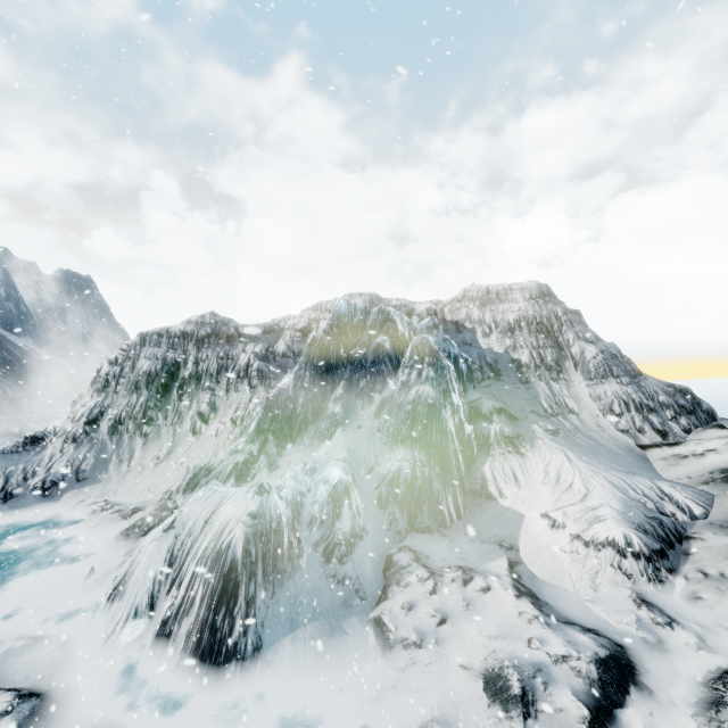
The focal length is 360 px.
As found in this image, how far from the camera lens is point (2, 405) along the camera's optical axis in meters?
24.4

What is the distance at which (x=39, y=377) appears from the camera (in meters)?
29.2

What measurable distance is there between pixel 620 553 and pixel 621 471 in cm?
272

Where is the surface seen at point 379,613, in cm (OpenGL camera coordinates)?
(21, -334, -488)

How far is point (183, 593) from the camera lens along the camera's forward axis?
4957 mm

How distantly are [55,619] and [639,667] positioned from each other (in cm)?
779

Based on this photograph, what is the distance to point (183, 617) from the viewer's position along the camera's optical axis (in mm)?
4754

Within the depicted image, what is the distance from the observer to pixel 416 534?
660cm

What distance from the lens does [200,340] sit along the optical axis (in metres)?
13.7

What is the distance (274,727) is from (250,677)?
0.57 m

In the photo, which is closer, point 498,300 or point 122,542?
point 122,542

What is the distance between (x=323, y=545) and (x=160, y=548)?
8.12 ft

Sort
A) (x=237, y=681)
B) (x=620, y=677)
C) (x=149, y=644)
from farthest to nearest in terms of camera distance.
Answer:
(x=149, y=644), (x=237, y=681), (x=620, y=677)

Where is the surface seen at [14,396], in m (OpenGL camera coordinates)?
(-24.23, -2.25, -25.22)

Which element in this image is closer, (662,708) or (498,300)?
(662,708)

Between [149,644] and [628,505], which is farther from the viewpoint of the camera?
[628,505]

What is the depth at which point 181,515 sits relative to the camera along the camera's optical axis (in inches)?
234

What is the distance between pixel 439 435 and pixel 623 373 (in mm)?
6374

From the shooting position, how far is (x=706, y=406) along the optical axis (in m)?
10.8

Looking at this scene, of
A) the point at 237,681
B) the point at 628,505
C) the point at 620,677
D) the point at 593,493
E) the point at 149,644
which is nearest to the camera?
the point at 620,677

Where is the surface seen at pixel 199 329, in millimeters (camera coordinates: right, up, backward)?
(-6304, 1331, -13961)

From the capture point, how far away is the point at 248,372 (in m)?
13.0

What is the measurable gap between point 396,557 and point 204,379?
9755 millimetres
